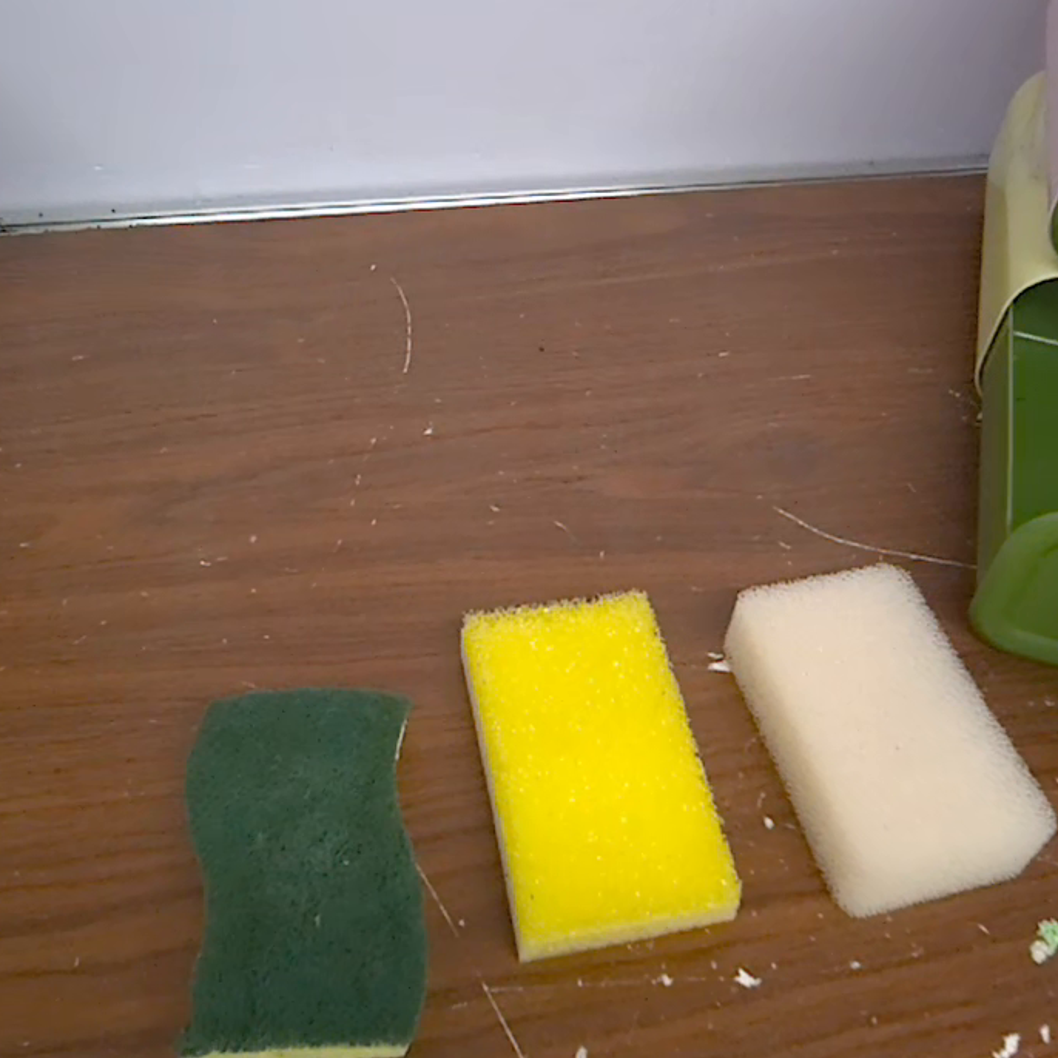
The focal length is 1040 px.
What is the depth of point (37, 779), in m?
0.345
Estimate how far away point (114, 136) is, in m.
0.532
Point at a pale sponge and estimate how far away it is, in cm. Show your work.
Position in the image: (919, 801)
Endpoints: (816, 577), (959, 890)
Span in pixels = √((959 − 816)² + (890 − 577)²) = 344 px
Real span ≈ 11.2 cm
Distance = focal length × real span / span in pixels = 1040 × 11.2 / 344 = 33.9 cm
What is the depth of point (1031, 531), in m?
0.350
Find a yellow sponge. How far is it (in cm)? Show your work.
Position in the image: (611, 839)
Endpoints: (569, 603), (632, 939)
Span in pixels = √((632 − 569)² + (939 − 603)²) = 342 px
Real span ≈ 11.2 cm
Distance = focal length × real span / span in pixels = 1040 × 11.2 / 342 = 34.1 cm
